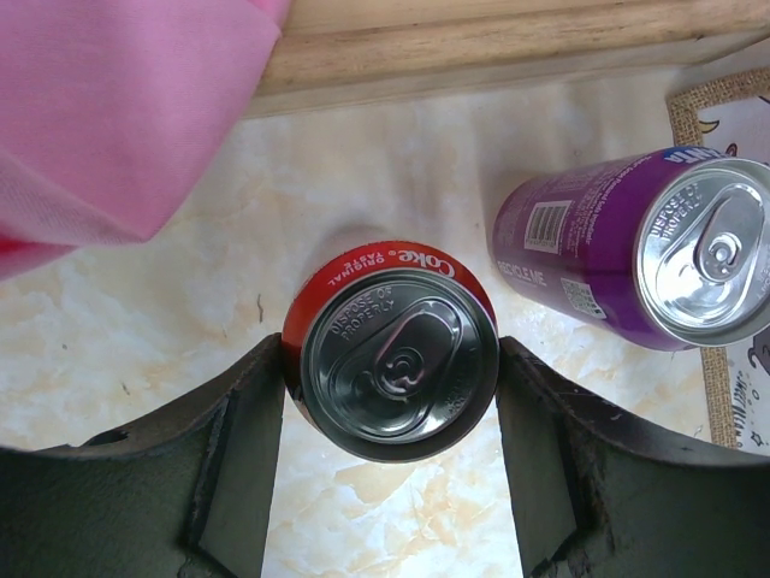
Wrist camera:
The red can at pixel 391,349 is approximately 5.9 cm in width.
